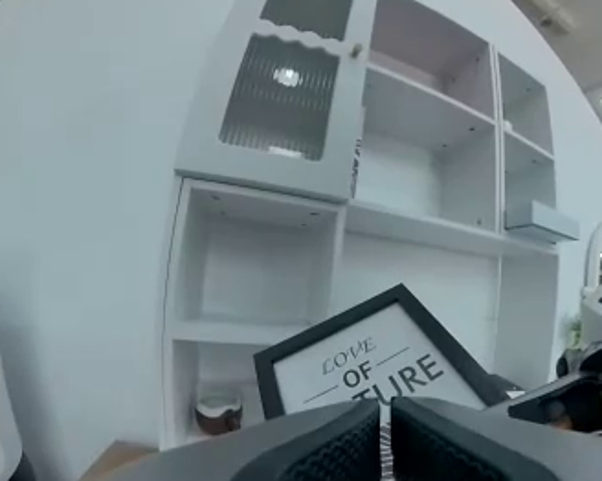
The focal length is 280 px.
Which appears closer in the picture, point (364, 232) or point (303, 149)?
point (303, 149)

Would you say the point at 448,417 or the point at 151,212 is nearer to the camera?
the point at 448,417

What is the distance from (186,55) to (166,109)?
0.626ft

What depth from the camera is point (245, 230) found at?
0.73 metres

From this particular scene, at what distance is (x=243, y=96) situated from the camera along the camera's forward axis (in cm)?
50.0

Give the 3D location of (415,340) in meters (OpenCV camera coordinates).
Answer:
(0.085, 0.077, 0.190)

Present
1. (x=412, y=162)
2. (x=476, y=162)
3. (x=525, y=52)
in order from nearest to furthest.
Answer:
(x=476, y=162), (x=412, y=162), (x=525, y=52)

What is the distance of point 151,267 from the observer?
688 millimetres

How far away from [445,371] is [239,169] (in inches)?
16.89

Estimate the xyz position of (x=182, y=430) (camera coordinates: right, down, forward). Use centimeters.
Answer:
(-24.3, 34.7, 46.3)

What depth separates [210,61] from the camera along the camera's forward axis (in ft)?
1.61

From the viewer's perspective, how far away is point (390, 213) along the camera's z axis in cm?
53.0

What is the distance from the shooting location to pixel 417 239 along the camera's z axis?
0.74m

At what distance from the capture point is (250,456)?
0.215ft

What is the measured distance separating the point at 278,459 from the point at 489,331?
1046 mm

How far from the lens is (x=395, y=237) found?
0.75 m

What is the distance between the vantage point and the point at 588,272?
940 mm

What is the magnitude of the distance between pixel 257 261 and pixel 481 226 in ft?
1.95

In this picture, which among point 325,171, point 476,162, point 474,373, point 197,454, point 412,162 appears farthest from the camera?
point 412,162

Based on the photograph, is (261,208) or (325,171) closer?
(325,171)

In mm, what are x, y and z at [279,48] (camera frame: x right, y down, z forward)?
(-60, -386, 523)

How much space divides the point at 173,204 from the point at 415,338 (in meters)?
0.43

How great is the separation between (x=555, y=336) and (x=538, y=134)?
0.71 m
